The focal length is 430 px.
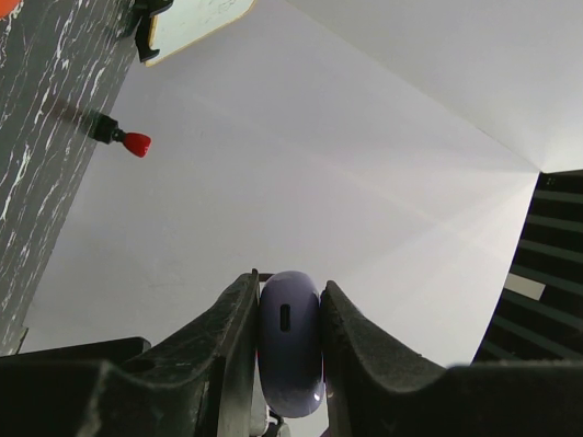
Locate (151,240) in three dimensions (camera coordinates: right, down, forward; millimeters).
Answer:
(-257, 40, 792)

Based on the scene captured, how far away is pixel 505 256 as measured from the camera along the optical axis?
1038mm

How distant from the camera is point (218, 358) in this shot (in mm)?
75

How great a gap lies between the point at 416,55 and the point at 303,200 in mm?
350

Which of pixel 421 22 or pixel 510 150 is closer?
pixel 421 22

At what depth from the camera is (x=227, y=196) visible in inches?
32.44

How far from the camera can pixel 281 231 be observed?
2.832 feet

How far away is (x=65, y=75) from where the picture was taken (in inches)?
13.50

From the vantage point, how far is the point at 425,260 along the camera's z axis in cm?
97.0

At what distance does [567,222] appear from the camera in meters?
2.201

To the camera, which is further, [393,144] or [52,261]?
[393,144]

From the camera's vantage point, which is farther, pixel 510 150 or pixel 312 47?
pixel 510 150

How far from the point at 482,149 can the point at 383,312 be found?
44.2 centimetres

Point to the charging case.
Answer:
(292, 342)

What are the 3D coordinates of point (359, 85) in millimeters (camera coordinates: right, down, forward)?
(140, -272, 883)

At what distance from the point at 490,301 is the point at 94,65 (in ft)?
3.210

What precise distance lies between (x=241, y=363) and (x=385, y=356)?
25mm

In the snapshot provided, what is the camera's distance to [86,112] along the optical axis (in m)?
0.500
